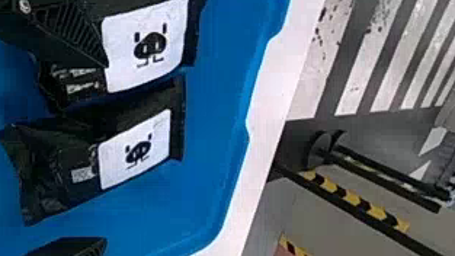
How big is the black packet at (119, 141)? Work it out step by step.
Actual size ~ 12.9 cm
Edges: (19, 175), (183, 120)
Size in pixels = sqrt((183 - 19)**2 + (175 - 120)**2) = 173 px
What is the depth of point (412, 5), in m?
2.533
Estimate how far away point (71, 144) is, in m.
0.197
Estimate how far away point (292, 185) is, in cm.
244.4
